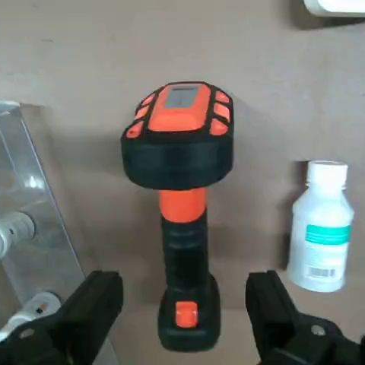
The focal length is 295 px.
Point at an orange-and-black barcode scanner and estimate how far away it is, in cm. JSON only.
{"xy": [181, 198], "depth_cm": 18.0}
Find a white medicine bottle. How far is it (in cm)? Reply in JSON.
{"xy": [323, 227], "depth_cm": 21.9}
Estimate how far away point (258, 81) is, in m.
0.238
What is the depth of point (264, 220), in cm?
26.3
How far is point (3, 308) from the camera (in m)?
0.297
